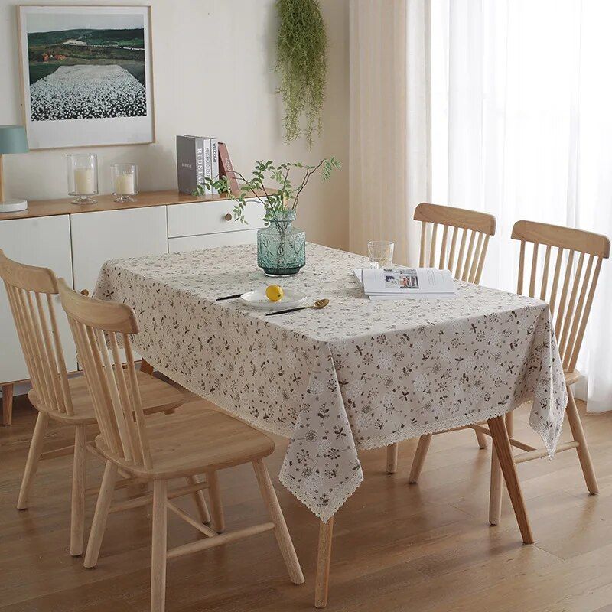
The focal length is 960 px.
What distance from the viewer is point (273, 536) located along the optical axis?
116 inches

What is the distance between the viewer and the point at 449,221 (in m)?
3.64

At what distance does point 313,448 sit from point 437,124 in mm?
2694

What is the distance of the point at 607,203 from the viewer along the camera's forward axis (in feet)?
12.6

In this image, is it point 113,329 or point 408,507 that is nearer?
point 113,329

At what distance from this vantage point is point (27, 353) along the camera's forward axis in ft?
9.43

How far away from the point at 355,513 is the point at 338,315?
2.59 feet

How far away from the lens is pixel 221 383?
275 cm

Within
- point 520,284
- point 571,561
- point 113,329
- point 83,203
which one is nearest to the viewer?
point 113,329

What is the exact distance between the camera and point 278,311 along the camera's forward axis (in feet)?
8.76

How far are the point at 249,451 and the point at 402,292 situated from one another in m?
0.70

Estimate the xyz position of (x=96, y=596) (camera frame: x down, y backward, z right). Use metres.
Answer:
(0.79, -2.60, -0.57)

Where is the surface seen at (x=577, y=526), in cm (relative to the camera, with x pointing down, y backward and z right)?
(69, -299, 84)

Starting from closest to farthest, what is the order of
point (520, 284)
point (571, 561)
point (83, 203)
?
1. point (571, 561)
2. point (520, 284)
3. point (83, 203)

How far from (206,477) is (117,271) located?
0.77m

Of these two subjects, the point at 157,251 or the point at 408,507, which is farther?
the point at 157,251

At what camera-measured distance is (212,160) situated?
4.50 metres

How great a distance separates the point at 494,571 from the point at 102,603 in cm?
109

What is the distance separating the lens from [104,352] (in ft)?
7.79

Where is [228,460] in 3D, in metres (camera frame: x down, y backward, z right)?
(0.40, -2.48, -0.20)

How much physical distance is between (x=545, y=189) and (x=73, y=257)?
2035mm

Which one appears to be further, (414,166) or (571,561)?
(414,166)

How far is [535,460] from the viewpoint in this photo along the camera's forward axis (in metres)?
3.53
